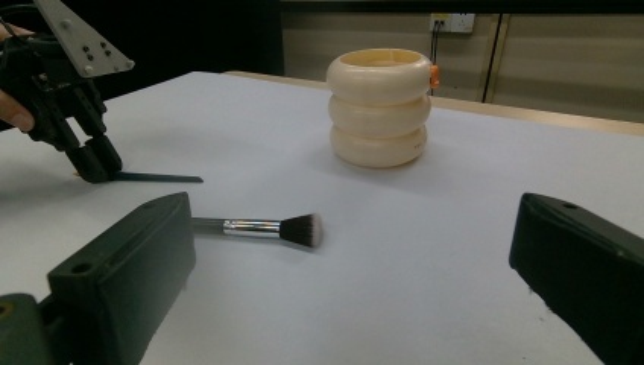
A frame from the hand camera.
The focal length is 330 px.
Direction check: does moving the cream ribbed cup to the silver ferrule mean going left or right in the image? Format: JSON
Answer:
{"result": "left"}
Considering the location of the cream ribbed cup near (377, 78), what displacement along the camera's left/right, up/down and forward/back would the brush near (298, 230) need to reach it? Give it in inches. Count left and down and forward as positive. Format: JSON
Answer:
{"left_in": -2.5, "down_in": -4.9, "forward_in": 1.5}
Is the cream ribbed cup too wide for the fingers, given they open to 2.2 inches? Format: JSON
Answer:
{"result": true}
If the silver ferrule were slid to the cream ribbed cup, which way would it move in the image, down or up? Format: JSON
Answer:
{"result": "up"}
